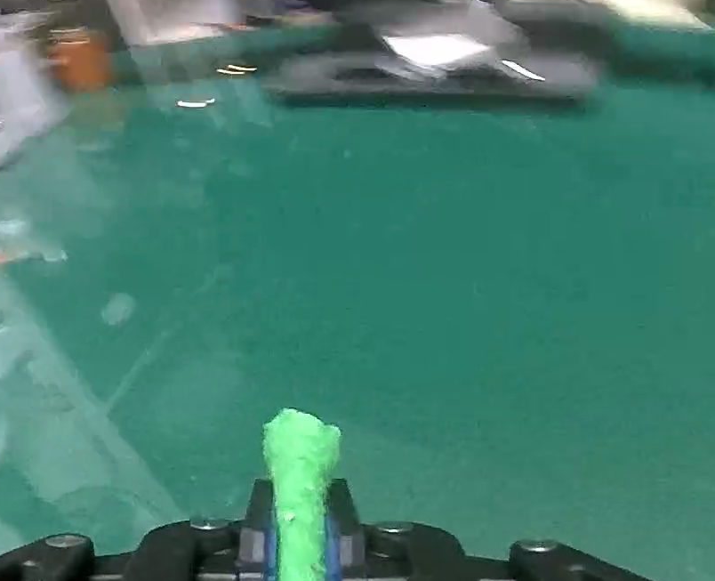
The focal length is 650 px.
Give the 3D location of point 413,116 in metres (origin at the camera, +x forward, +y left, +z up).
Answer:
(0.399, -0.035, 0.108)

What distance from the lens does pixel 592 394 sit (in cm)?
21.6

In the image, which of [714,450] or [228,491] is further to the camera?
[228,491]

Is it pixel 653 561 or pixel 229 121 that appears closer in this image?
pixel 653 561

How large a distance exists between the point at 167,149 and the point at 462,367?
1.016ft

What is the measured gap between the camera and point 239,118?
46.5cm

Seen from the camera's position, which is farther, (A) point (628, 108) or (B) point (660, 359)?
(A) point (628, 108)

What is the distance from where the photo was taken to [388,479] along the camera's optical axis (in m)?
0.21

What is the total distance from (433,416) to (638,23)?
15.39 inches

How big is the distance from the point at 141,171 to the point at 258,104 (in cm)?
10.0

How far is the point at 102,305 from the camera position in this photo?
1.071 ft

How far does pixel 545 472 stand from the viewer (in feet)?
0.65

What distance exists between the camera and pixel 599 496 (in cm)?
18.7

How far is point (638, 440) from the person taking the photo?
0.648 ft

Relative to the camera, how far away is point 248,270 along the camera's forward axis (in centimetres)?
31.7

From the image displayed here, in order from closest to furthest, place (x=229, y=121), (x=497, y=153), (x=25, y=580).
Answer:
(x=25, y=580), (x=497, y=153), (x=229, y=121)

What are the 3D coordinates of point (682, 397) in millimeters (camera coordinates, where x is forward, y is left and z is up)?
(205, -112, -34)

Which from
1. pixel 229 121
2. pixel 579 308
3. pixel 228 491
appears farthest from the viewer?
pixel 229 121

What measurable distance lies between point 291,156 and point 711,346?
0.27 m

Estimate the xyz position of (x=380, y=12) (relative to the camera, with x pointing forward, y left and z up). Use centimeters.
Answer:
(52.1, -2.2, 23.2)

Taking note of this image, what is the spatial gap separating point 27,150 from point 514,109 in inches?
17.08

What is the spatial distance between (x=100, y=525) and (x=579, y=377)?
0.18m

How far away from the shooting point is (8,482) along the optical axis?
244 mm
